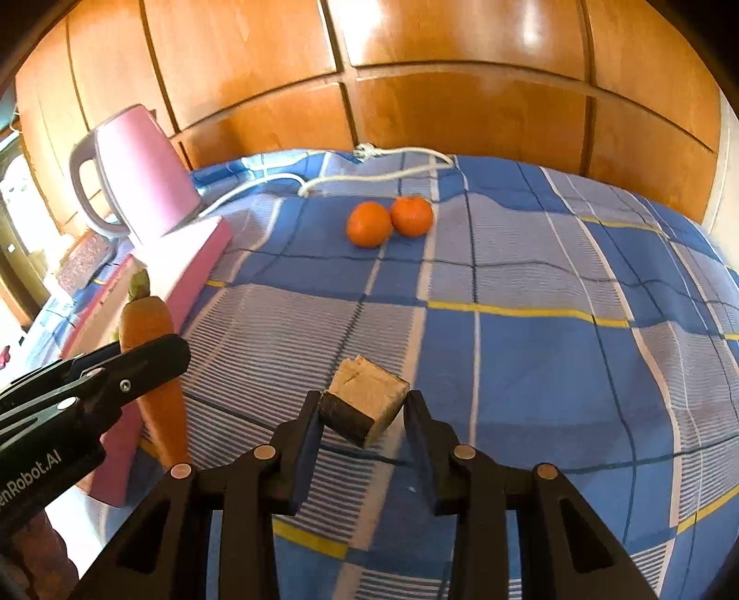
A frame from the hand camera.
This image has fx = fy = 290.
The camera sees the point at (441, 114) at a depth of 32.9 centimetres.
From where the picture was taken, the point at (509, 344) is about 15.3 centimetres away.
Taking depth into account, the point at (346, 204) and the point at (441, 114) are 23.3 centimetres apart.
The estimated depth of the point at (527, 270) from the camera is 19.1 centimetres.
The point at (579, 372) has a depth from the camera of 13.0 centimetres.
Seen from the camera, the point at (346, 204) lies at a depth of 28.4 centimetres.
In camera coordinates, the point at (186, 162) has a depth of 46.2 centimetres.
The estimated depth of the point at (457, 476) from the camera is 6.9 centimetres.
